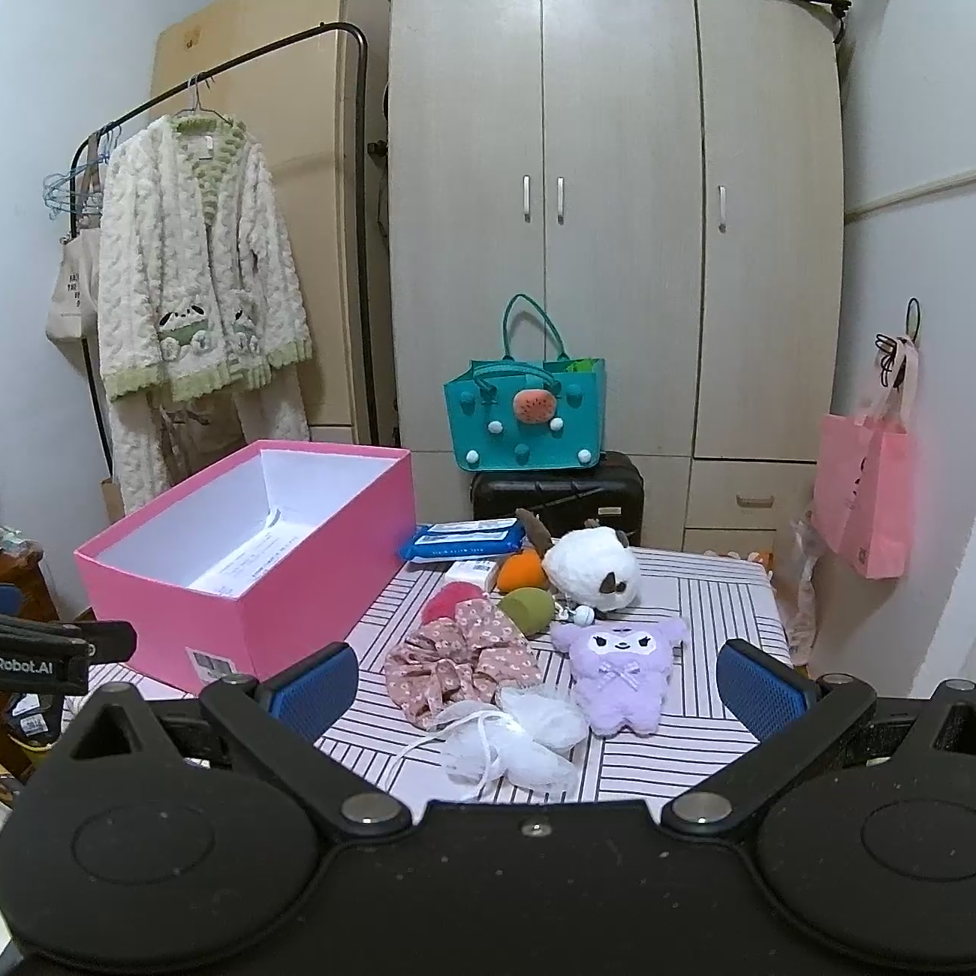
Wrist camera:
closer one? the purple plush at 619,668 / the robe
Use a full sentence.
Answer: For the purple plush at 619,668 versus the robe, closer to the camera is the purple plush.
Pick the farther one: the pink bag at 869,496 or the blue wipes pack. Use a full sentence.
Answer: As for the pink bag at 869,496 and the blue wipes pack, the farther away is the pink bag.
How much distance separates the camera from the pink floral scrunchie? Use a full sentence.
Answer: Judging by eye, the pink floral scrunchie is 0.372 meters from the camera.
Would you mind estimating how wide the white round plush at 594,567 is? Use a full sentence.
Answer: In reality, the white round plush at 594,567 is 0.072 meters wide.
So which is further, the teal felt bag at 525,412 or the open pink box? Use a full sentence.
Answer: Between the teal felt bag at 525,412 and the open pink box, the greater distance from the camera belongs to the teal felt bag.
